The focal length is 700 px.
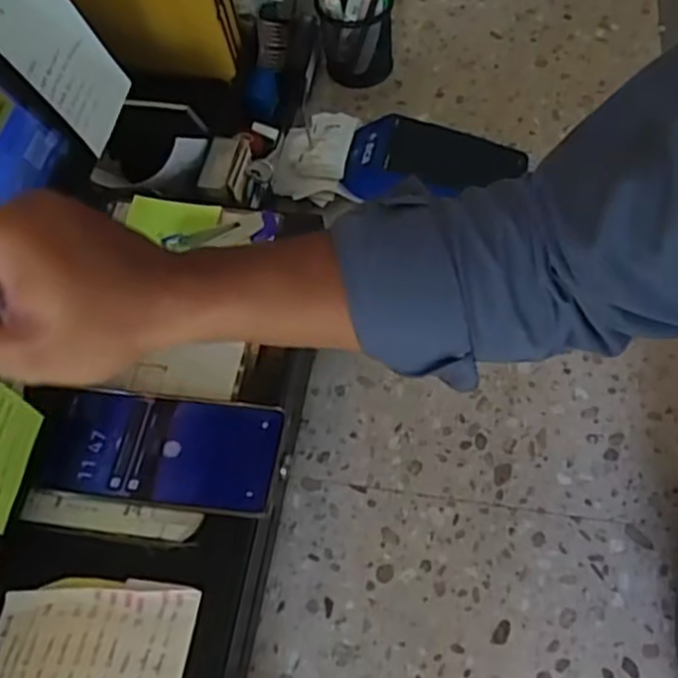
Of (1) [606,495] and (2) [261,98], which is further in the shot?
(2) [261,98]

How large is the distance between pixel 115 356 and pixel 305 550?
0.990 feet

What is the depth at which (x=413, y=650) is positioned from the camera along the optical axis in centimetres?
56.4

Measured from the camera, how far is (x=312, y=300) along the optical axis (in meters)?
0.391

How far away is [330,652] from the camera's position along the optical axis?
0.569m

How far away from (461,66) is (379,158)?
227 mm

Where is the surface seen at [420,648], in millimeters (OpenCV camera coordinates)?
(64, 231, 563)

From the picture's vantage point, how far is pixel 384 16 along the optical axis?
744 millimetres

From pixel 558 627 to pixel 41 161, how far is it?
508 millimetres

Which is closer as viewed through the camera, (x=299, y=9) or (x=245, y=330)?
(x=245, y=330)

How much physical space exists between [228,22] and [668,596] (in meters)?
0.645

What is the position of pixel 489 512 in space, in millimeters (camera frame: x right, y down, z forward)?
(128, 142, 599)

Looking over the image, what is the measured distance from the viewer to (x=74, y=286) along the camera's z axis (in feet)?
1.121

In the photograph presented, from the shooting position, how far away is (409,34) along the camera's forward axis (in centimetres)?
84.6

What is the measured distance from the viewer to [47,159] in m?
0.480

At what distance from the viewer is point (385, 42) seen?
2.539 feet

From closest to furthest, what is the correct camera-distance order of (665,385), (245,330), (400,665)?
(245,330) → (400,665) → (665,385)

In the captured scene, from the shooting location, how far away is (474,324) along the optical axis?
40.5cm

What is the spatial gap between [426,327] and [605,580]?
0.301m

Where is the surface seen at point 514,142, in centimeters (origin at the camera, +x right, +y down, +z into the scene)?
(20.3, -22.7, 77.1)

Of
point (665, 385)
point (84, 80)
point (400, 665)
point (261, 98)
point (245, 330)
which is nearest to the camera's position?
point (245, 330)

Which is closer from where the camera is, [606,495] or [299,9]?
[606,495]

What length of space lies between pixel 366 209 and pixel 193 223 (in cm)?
23.7
